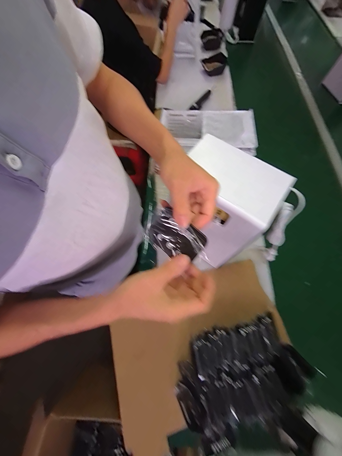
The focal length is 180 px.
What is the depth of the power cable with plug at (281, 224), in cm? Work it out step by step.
Edge pixels: (301, 192), (264, 256)
Physical size: about 18.3 cm
Apparent size = sqrt((301 - 264)^2 + (256 - 192)^2) = 74 px
Depth = focal length * physical size / apparent size = 180 * 18.3 / 74 = 44.5 cm
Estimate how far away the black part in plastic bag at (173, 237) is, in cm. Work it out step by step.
Edge pixels: (152, 217), (199, 254)
Physical size: about 8.8 cm
Apparent size = sqrt((199 - 152)^2 + (254 - 217)^2) = 60 px
Depth = focal length * physical size / apparent size = 180 * 8.8 / 60 = 26.4 cm
